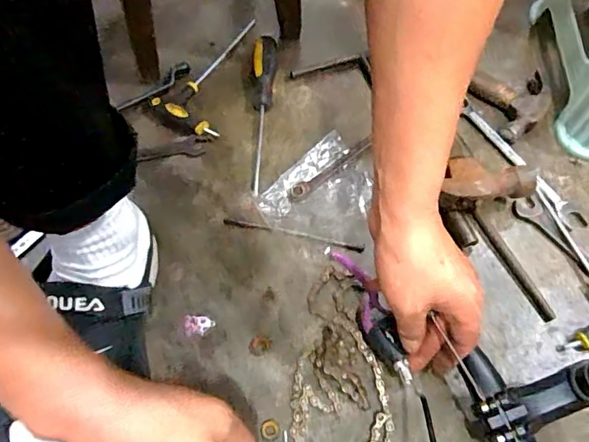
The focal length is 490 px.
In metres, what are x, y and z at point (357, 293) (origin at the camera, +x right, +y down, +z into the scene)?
(0.064, 0.074, 0.495)

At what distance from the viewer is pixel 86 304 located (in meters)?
0.38

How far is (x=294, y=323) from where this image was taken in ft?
1.59

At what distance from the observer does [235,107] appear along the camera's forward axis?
61.1 cm

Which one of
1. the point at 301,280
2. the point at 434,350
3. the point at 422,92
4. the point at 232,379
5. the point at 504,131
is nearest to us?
the point at 422,92

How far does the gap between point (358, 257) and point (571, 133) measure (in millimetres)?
309

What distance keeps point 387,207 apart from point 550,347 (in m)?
0.26

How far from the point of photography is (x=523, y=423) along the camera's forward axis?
380mm

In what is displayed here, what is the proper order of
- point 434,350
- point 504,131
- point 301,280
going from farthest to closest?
point 504,131
point 301,280
point 434,350

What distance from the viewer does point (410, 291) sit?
0.35 meters

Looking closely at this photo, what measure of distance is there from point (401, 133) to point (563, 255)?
312 millimetres

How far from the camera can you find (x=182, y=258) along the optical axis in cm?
51.3

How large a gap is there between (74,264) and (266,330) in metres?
0.19

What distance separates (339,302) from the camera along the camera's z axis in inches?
19.30

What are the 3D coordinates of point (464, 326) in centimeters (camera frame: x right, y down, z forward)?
(13.3, 8.2, 37.6)

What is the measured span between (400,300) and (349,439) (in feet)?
0.52

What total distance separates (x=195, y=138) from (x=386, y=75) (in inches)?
12.67

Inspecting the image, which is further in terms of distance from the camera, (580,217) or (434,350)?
(580,217)

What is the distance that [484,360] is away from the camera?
0.42 m

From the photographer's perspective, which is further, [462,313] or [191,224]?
[191,224]

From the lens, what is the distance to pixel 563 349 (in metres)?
0.48

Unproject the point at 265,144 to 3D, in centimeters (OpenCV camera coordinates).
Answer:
(-3.4, -9.0, 58.4)

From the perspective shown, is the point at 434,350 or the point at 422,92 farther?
the point at 434,350
